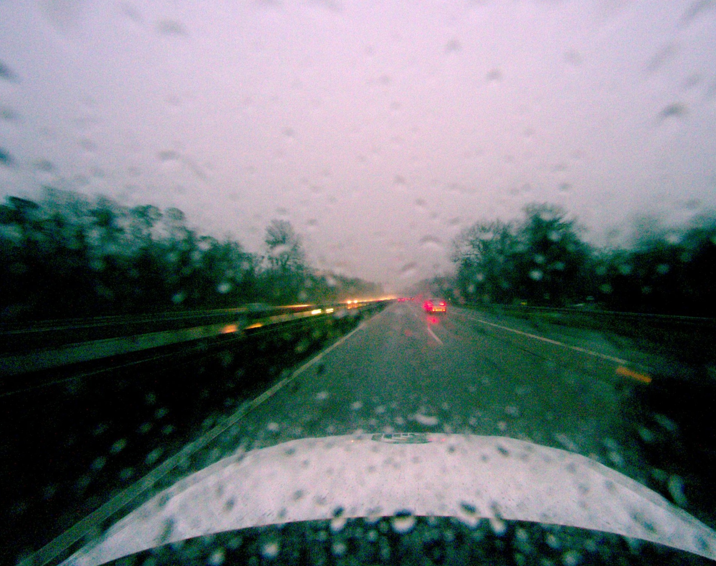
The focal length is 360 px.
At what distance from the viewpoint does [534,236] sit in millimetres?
56347

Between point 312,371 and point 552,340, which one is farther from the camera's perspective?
point 552,340

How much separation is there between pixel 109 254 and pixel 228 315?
6647 cm

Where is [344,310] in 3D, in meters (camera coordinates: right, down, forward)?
(-0.80, 1.87, 24.55)

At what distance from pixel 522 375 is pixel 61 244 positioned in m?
67.2

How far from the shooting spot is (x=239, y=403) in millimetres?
5493

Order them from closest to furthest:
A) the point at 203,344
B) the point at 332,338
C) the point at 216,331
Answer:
the point at 203,344
the point at 216,331
the point at 332,338

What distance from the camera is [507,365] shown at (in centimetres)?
768

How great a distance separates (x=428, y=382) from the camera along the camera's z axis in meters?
6.37

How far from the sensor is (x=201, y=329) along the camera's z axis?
7.34m

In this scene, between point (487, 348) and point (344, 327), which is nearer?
point (487, 348)

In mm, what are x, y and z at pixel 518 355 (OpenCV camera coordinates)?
(4123, 1832, 8824)

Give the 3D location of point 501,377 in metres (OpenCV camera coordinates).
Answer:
(2.74, 1.77, 6.57)

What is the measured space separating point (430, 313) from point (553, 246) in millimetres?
35960

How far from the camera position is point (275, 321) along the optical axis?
1129 cm

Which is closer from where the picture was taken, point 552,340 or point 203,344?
point 203,344

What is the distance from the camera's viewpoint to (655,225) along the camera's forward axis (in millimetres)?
22939

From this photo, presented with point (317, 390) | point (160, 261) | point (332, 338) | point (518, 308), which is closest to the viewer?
point (317, 390)

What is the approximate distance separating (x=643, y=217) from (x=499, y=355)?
2714 centimetres

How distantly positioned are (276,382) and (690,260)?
23496 mm

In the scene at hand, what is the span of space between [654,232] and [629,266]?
4292 mm

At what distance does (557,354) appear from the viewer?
29.0 ft

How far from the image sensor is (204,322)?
722 centimetres
